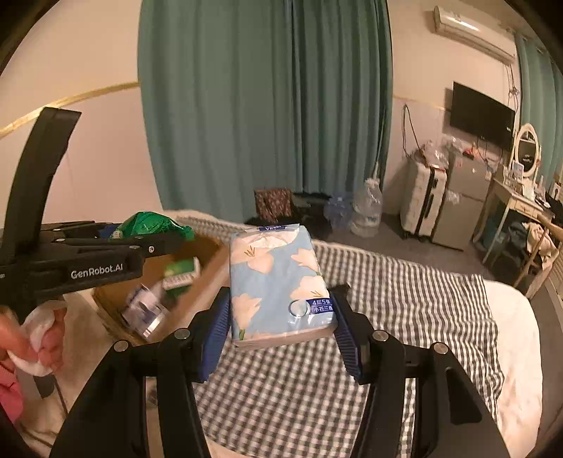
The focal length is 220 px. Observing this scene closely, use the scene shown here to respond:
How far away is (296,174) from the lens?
2.146 metres

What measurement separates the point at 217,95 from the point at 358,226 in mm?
1333

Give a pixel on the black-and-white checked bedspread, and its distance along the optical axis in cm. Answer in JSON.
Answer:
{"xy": [405, 299], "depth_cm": 45.2}

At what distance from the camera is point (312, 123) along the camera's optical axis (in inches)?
73.00

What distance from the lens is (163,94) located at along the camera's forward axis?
674 millimetres

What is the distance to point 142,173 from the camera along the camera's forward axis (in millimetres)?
660

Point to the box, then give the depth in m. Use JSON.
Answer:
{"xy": [207, 278], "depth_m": 0.376}

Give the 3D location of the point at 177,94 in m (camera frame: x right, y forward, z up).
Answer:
(-0.459, 0.727, 0.621)

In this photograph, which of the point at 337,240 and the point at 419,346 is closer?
the point at 419,346

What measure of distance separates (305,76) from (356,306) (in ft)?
6.545

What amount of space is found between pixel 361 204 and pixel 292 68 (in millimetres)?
1401

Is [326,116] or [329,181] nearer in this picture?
[326,116]

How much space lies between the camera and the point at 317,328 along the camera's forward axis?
0.093 meters

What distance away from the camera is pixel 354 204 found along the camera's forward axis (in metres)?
1.617

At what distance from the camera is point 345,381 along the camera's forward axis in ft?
1.042

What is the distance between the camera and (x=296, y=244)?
0.133 m

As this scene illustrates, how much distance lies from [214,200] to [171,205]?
270 millimetres

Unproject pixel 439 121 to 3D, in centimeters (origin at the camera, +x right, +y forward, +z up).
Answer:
(135.1, 129.1, 98.4)

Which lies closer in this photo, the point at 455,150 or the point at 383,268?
the point at 383,268
